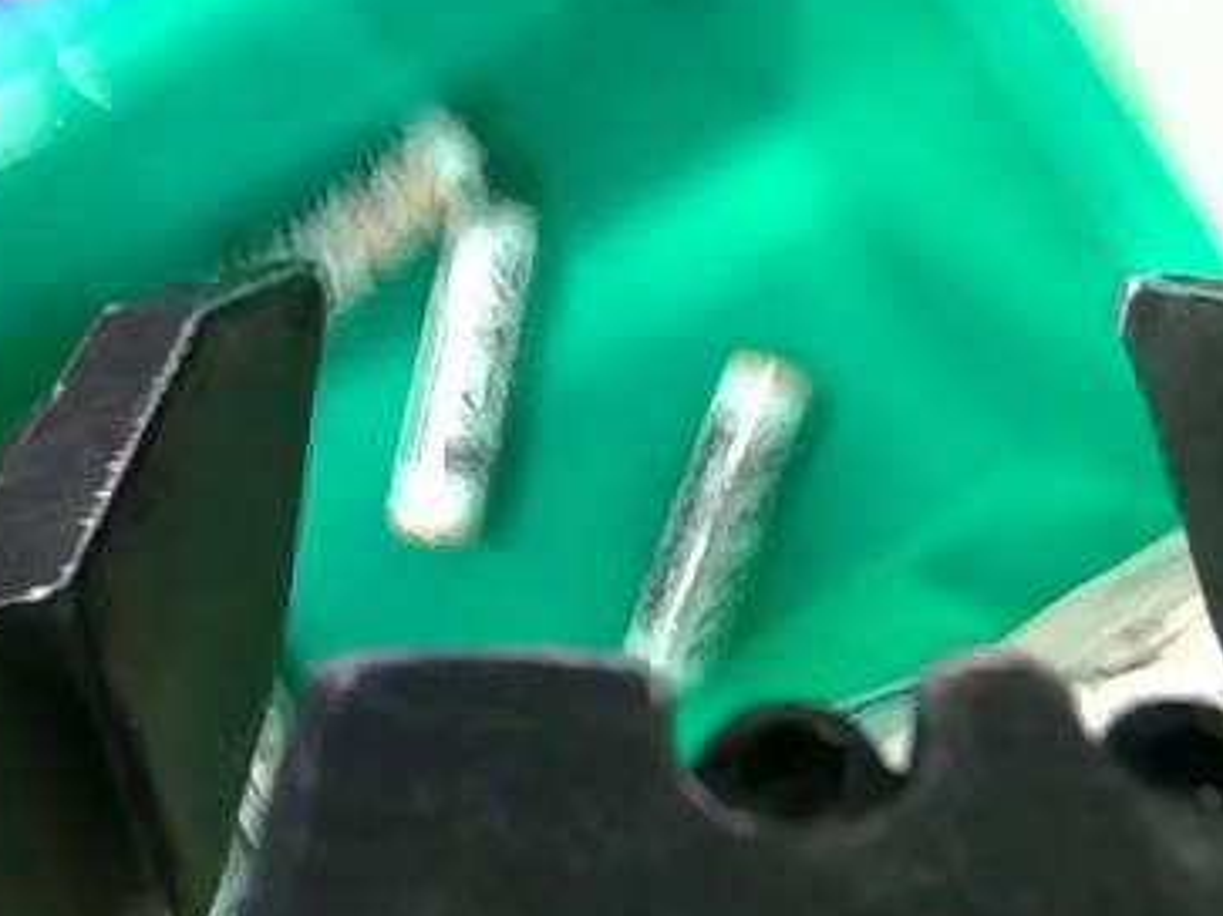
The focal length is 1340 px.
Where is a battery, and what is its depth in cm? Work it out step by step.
Location: (753, 426)
Edges: (674, 499), (763, 531)
Apparent size = sqrt((763 - 674)^2 + (531 - 499)^2) = 95 px
True size ≈ 1.4 cm
Depth = focal length * true size / apparent size = 1340 * 1.4 / 95 = 19.7 cm
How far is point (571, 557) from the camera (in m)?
0.196
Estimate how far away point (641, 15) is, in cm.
20.1
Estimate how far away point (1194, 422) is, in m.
0.094
